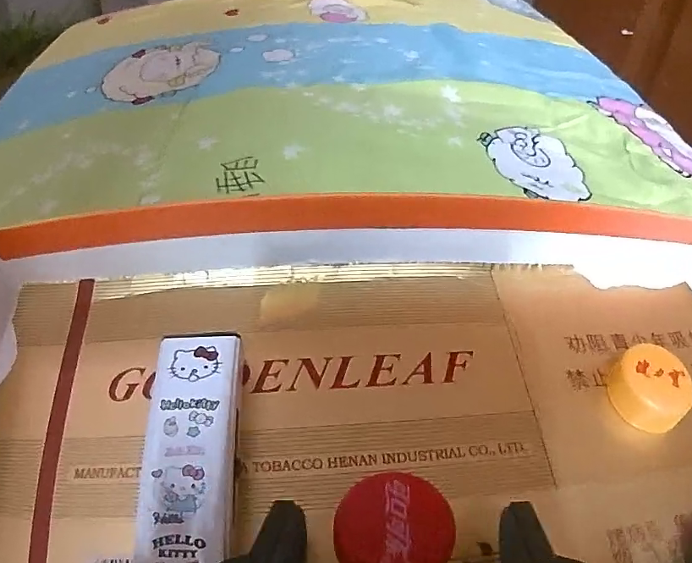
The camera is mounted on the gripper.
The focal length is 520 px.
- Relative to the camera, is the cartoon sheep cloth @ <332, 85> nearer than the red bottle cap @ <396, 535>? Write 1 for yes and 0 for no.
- 0
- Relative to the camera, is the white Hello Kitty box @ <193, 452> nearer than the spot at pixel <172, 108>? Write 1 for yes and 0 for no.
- 1
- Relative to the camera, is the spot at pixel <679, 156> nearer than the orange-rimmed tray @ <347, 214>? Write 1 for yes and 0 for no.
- 0
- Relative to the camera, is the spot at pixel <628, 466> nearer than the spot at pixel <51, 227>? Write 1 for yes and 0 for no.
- 1
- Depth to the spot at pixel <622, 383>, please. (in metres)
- 0.146 meters
